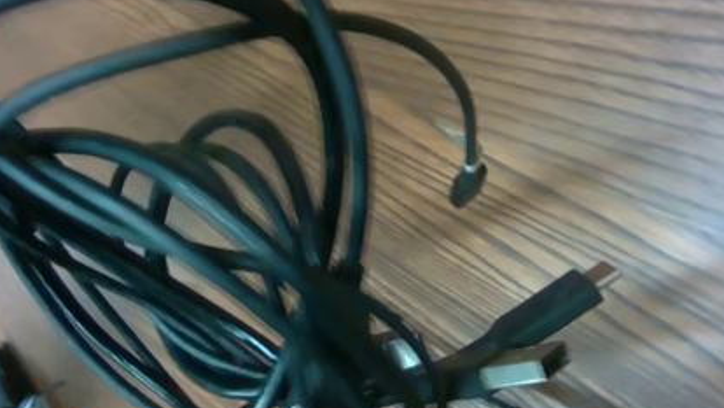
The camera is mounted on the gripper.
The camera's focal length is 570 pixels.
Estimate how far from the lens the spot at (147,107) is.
Approx. 436 millimeters

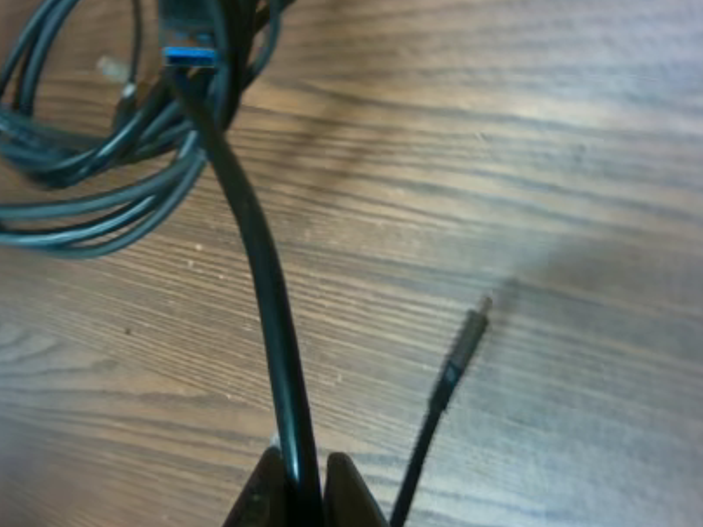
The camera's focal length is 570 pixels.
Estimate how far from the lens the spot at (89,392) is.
Approx. 343 millimeters

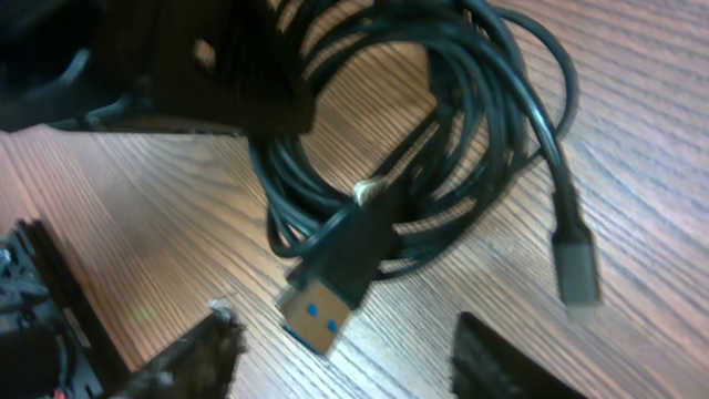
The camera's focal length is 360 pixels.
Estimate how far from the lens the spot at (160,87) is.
Approx. 73 millimeters

